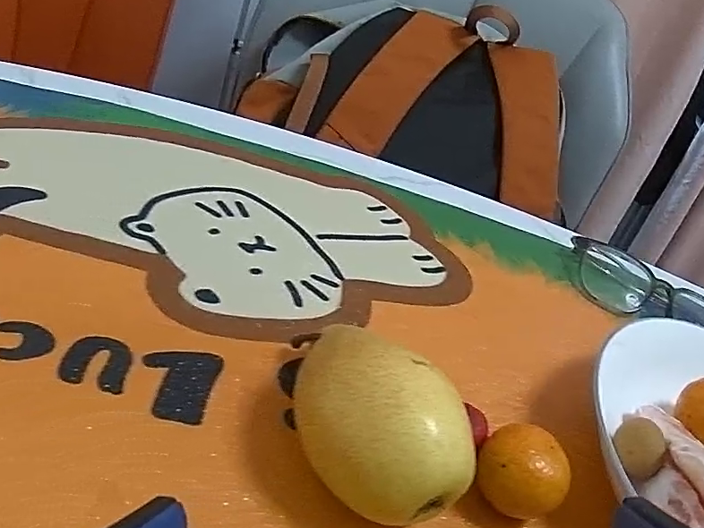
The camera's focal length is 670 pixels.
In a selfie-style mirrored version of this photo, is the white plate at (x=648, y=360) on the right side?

no

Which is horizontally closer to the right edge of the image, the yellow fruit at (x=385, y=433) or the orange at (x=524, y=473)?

the orange

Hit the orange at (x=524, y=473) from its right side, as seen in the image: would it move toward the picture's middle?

yes

